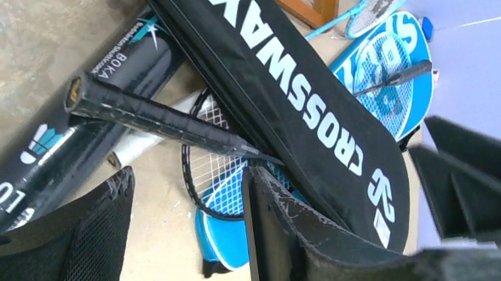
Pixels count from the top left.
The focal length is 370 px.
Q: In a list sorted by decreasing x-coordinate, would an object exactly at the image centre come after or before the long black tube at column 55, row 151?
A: before
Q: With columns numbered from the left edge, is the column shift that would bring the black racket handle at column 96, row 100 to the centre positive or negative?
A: positive
